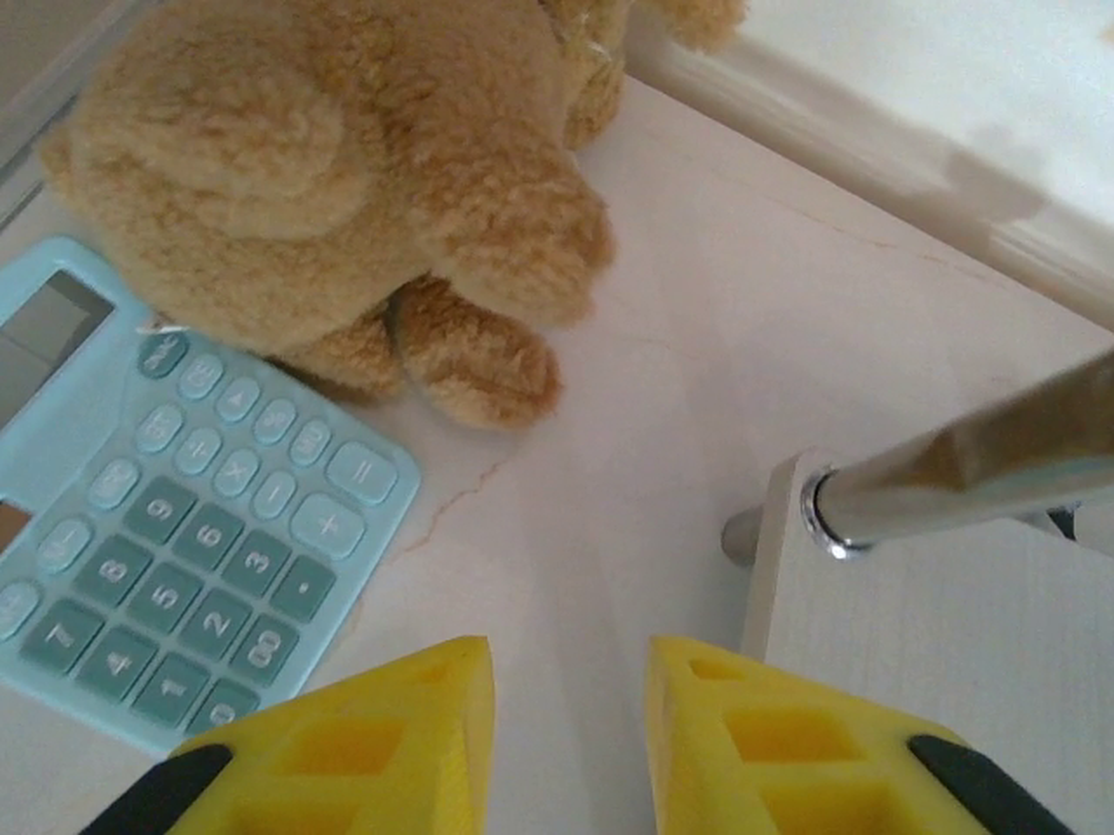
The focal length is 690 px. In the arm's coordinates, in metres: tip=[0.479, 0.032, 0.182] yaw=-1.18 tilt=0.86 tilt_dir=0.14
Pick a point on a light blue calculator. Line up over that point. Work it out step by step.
Light blue calculator: pixel (157, 540)
Spot straight below the gripper: (443, 682)
Gap right in the picture ≈ -0.094 m
Gap up in the picture ≈ 0.042 m
Picture right, in the arm's axes = (cos(yaw), sin(yaw)) = (cos(-1.18), sin(-1.18)) = (0.381, -0.925)
Picture up, in the arm's axes = (-sin(yaw), cos(yaw)) = (0.925, 0.381)
Move = gap right · picture right + gap up · picture up = -0.094 · (0.381, -0.925) + 0.042 · (0.925, 0.381) = (0.003, 0.103) m
Target = tip + move = (0.479, 0.032) + (0.003, 0.103) = (0.482, 0.135) m
Distance to move = √(0.003² + 0.103²) = 0.103 m
Lined up before moving (within 0.02 m)? 0.103 ≥ 0.02, so no
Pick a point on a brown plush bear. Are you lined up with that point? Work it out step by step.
Brown plush bear: pixel (348, 173)
Spot straight below the gripper: (443, 682)
Gap right in the picture ≈ -0.042 m
Gap up in the picture ≈ 0.114 m
Picture right, in the arm's axes = (cos(yaw), sin(yaw)) = (cos(-1.18), sin(-1.18)) = (0.381, -0.925)
Picture up, in the arm's axes = (-sin(yaw), cos(yaw)) = (0.925, 0.381)
Move = gap right · picture right + gap up · picture up = -0.042 · (0.381, -0.925) + 0.114 · (0.925, 0.381) = (0.089, 0.082) m
Target = tip + move = (0.479, 0.032) + (0.089, 0.082) = (0.568, 0.114) m
Distance to move = √(0.089² + 0.082²) = 0.121 m
Lined up (within 0.02 m)? 0.121 ≥ 0.02, so no
